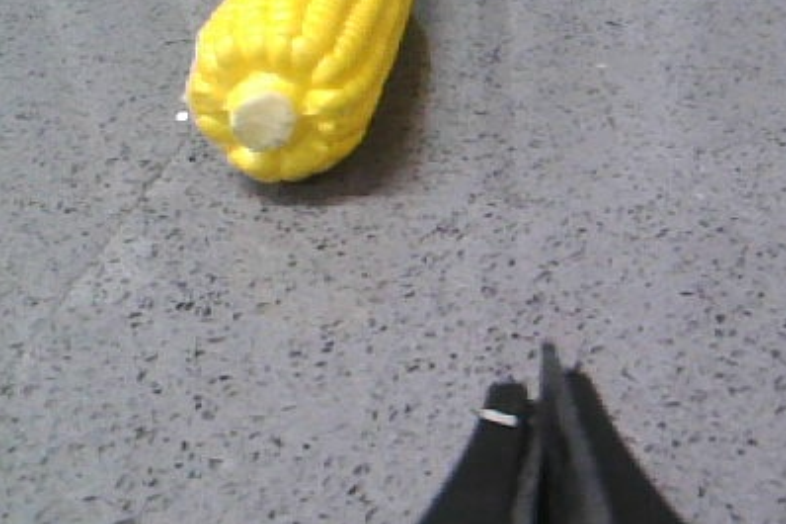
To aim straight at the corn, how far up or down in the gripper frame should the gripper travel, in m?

0.019 m up

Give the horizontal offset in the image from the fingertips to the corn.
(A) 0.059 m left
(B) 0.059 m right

A

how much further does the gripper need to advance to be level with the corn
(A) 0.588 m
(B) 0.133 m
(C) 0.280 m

B

